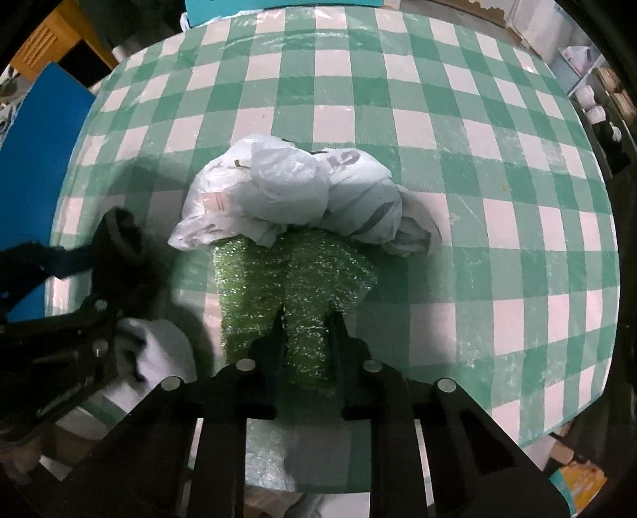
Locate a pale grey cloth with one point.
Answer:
(159, 351)

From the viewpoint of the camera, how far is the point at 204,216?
4.38 inches

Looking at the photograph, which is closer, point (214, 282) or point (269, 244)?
point (269, 244)

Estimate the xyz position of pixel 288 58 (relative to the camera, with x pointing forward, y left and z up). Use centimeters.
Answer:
(16.0, 1.7, 17.1)

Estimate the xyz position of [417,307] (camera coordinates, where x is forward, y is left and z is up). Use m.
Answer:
(0.125, -0.060, -0.027)

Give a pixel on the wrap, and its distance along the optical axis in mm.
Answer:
(295, 279), 115 mm

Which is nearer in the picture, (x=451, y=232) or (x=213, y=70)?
(x=451, y=232)

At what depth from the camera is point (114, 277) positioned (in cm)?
10.2

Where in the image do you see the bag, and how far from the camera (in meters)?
(287, 195), 0.099 meters

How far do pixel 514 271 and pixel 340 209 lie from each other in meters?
0.128

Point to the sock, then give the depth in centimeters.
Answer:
(124, 243), 10.8 centimeters

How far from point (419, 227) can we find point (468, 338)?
75 mm

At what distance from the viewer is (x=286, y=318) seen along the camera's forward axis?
4.30 inches

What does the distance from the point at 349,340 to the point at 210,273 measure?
0.303 ft

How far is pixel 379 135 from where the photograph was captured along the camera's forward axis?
14.8 cm

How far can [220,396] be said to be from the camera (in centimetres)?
6.2

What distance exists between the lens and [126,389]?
0.082 m

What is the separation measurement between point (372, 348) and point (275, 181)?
0.095 meters

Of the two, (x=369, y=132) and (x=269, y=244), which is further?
(x=369, y=132)

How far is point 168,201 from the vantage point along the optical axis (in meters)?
0.152

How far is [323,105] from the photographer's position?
154 mm
